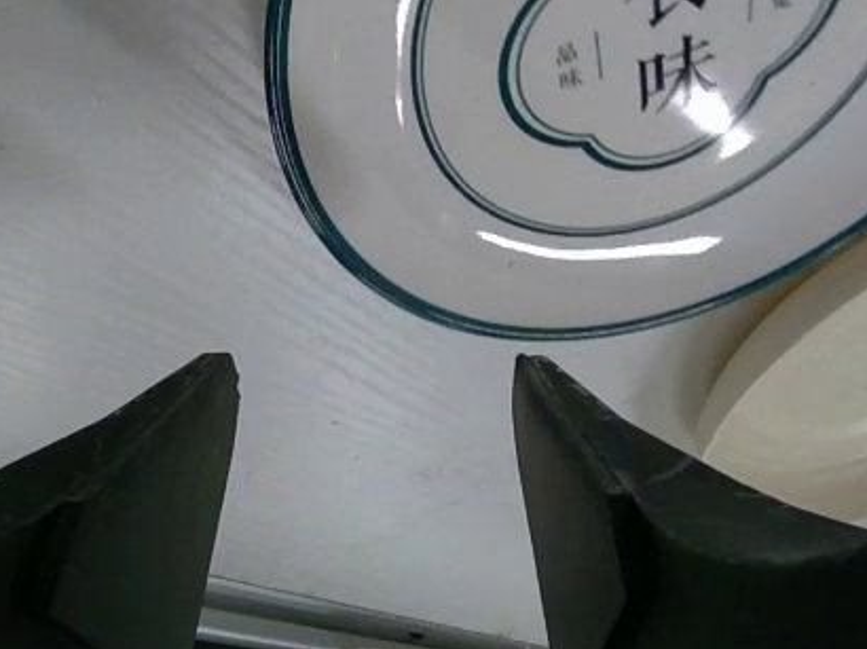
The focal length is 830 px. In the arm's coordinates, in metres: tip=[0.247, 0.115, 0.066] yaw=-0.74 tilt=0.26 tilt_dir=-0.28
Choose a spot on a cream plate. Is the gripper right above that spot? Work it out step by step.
Cream plate: pixel (622, 30)
Going straight down, the gripper lands at: (333, 240)
Offset right in the image ≈ 0.065 m
Offset up in the image ≈ 0.035 m
Image right, in the arm's axes = (cos(yaw), sin(yaw)) = (cos(-0.74), sin(-0.74)) = (0.738, -0.674)
Image up, in the arm's axes = (-sin(yaw), cos(yaw)) = (0.674, 0.738)
Move = offset right × image right + offset up × image up = 0.065 × (0.738, -0.674) + 0.035 × (0.674, 0.738) = (0.072, -0.018) m
Target = tip + move = (0.247, 0.115) + (0.072, -0.018) = (0.319, 0.097) m
Length of the move = √(0.072² + (-0.018)²) = 0.074 m
Lined up (within 0.02 m)? 0.074 ≥ 0.02, so no
